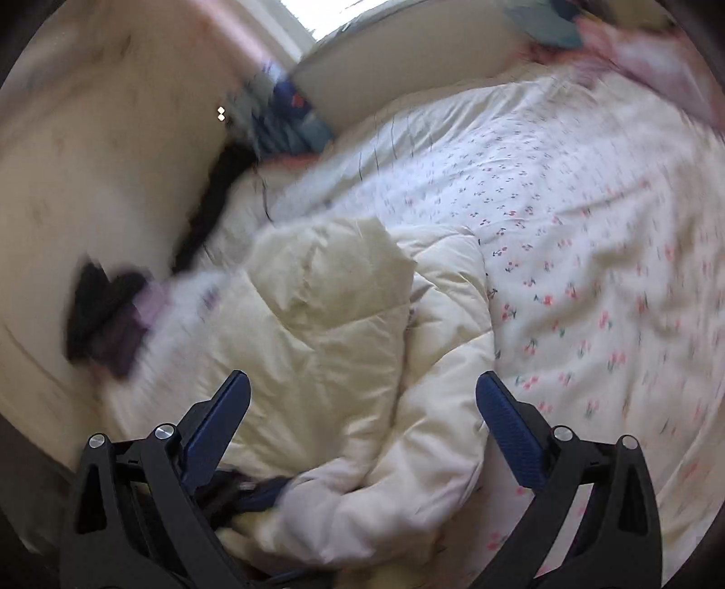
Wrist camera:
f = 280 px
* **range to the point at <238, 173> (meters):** 1.102
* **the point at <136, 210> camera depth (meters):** 0.944
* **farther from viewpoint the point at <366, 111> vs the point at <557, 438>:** point at <366, 111>
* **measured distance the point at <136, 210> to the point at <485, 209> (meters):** 1.373
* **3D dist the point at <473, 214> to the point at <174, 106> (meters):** 1.667
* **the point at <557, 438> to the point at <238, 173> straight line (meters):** 1.349
